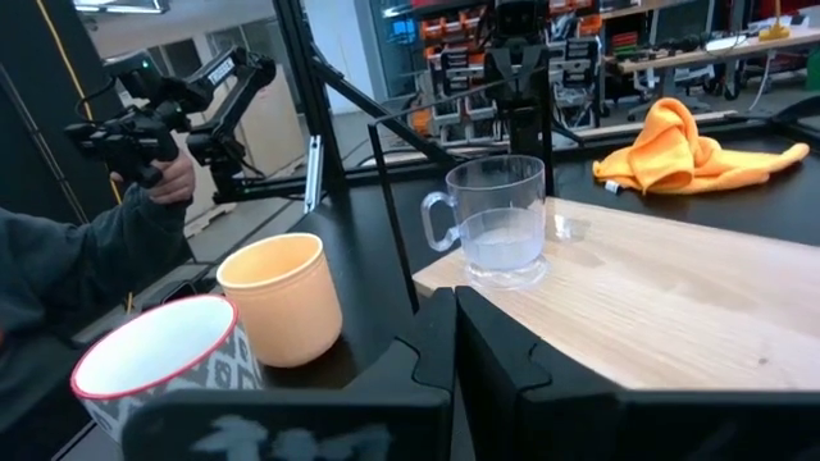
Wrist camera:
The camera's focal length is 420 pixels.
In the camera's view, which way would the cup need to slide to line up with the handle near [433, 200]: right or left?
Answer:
right
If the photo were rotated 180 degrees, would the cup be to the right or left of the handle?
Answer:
right
